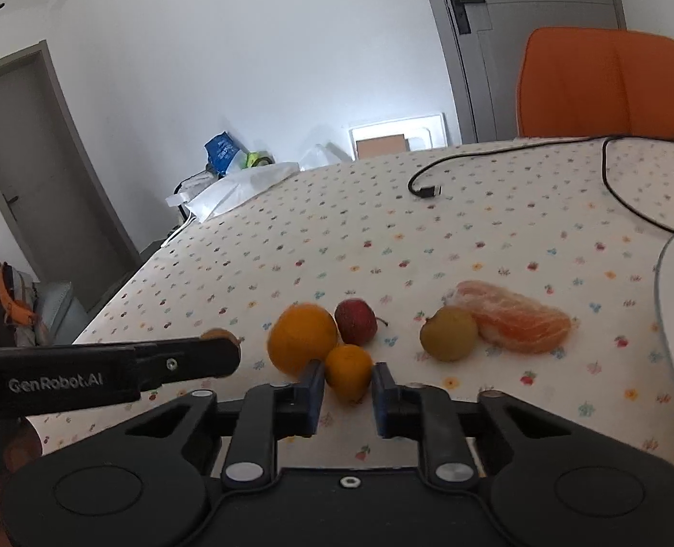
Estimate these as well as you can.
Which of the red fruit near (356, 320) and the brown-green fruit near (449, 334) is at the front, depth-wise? the brown-green fruit
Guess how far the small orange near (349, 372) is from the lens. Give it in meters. ~0.132 meters
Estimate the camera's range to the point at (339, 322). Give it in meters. ~0.191 meters
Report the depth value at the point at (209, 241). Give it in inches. ~15.9 inches
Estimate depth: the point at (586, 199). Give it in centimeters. ~24.3 centimeters
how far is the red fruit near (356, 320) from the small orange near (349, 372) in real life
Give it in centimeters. ~5.6 centimeters
